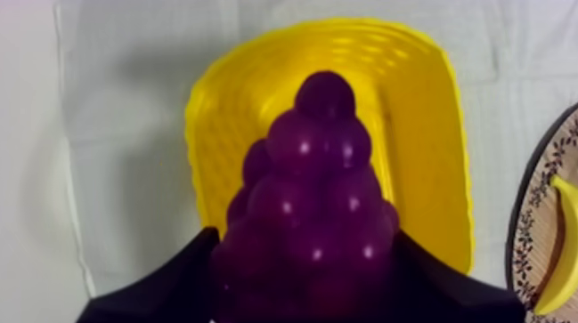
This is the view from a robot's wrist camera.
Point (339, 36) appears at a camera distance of 0.239 meters.
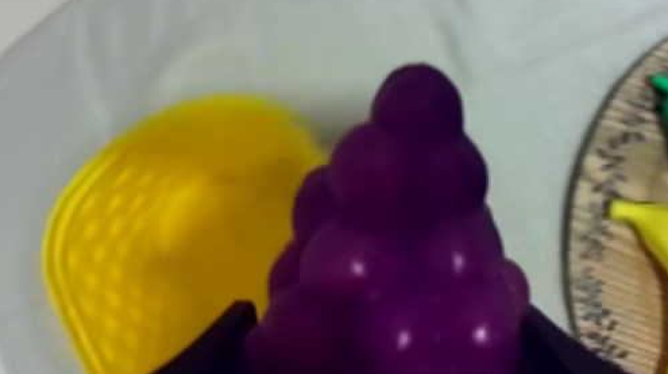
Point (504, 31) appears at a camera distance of 0.327 meters.
